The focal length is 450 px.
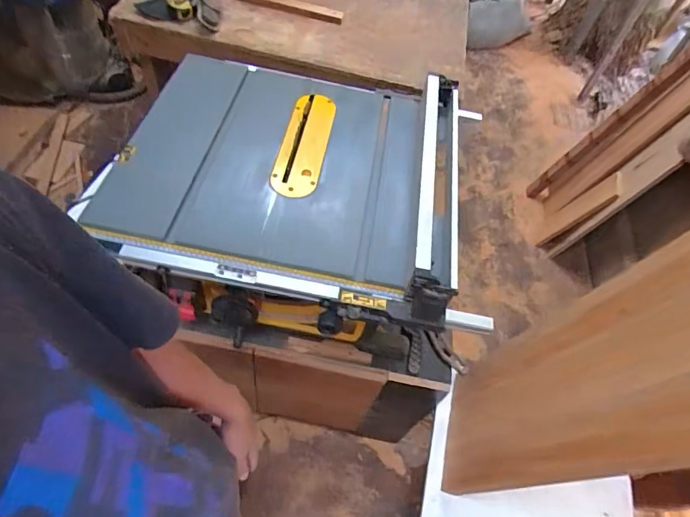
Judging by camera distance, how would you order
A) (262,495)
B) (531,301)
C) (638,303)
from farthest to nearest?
(531,301) > (262,495) > (638,303)

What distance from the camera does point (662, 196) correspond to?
72.17 inches

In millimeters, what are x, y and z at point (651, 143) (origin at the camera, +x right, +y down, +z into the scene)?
(1329, -500, 1932)

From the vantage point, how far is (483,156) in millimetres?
2695

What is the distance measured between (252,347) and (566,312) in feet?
2.248

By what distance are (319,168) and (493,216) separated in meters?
1.737

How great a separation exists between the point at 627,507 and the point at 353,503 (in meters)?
0.786

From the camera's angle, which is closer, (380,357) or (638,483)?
(380,357)

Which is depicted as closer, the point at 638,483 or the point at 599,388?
the point at 599,388

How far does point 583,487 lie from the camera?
1107mm

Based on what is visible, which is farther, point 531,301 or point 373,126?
point 531,301

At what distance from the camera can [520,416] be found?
2.821ft

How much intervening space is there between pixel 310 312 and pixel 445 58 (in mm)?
871

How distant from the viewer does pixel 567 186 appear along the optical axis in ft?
7.380

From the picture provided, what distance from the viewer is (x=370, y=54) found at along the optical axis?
52.19 inches

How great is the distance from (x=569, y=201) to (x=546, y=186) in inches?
7.52

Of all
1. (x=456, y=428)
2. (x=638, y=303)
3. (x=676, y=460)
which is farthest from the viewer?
(x=456, y=428)

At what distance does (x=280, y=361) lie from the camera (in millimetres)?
1102

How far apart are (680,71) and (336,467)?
204.7cm

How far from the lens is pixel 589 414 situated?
0.683m

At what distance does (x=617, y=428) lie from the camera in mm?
626

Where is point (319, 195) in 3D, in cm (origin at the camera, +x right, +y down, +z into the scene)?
(-5.4, -13.3, 94.9)

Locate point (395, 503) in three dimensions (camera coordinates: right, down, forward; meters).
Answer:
(0.165, 0.794, 1.447)
